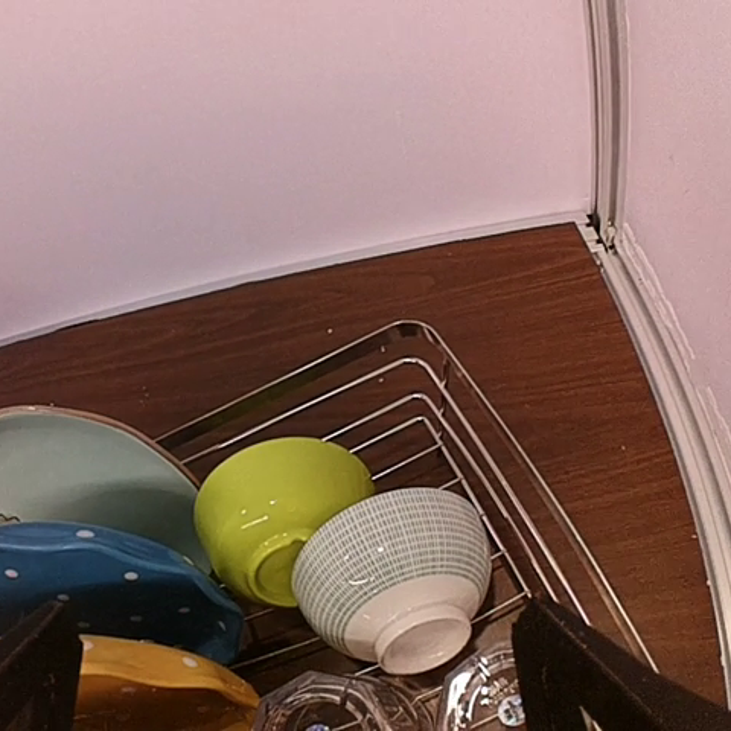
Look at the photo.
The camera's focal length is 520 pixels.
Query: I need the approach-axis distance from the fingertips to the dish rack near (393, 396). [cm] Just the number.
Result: 30.8
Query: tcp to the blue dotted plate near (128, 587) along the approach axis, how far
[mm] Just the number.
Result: 115
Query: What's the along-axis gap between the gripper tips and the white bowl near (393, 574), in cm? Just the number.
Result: 10.0
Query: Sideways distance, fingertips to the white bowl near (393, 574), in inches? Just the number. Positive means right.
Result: +1.8
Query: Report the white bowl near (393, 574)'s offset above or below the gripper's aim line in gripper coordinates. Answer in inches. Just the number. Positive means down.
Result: +3.5
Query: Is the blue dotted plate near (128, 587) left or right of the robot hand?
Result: left
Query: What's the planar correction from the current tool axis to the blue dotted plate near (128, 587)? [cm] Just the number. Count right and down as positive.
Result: -8.7, +11.9
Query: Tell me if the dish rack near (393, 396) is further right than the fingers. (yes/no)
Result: Yes.
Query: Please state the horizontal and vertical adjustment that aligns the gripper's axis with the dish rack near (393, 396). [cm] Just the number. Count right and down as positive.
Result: +8.1, +10.5
